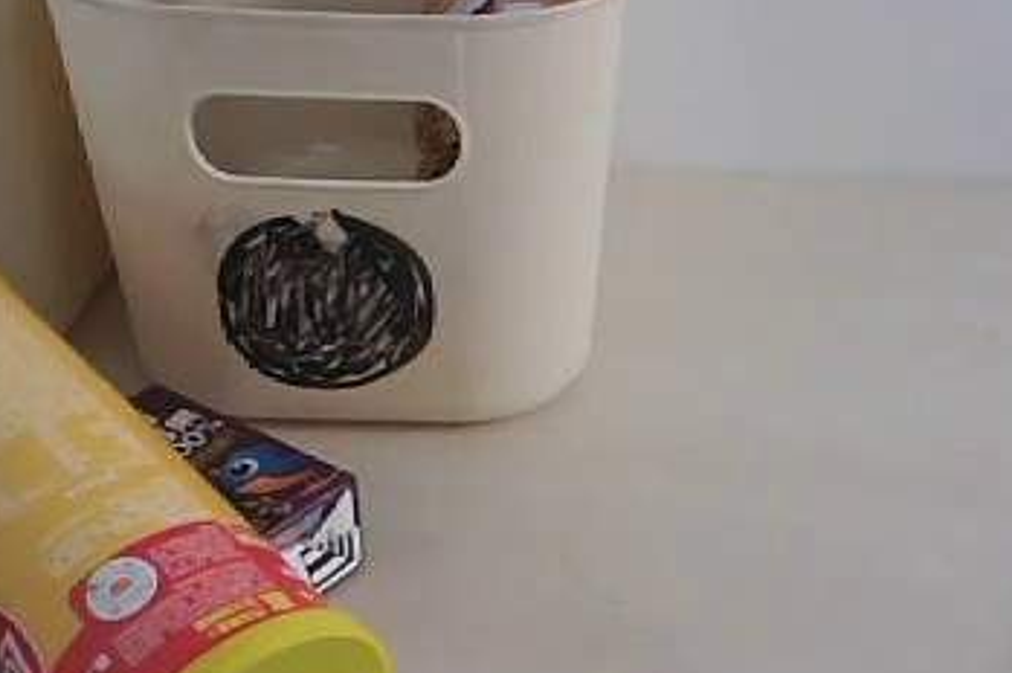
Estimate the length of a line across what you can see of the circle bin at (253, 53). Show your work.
True span ≈ 15.8 cm
Edges: (82, 129), (610, 129)
Span in pixels = 610 − 82 = 528 px
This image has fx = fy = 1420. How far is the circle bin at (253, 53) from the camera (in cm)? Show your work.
Depth = focal length × true span ÷ span in pixels = 1420 × 15.8 ÷ 528 = 42.5 cm
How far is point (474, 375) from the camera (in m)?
0.472
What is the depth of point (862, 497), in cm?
46.5
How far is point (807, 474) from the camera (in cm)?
47.4
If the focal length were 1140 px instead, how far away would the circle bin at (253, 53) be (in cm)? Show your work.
Depth = focal length × true span ÷ span in pixels = 1140 × 15.8 ÷ 528 = 34.1 cm
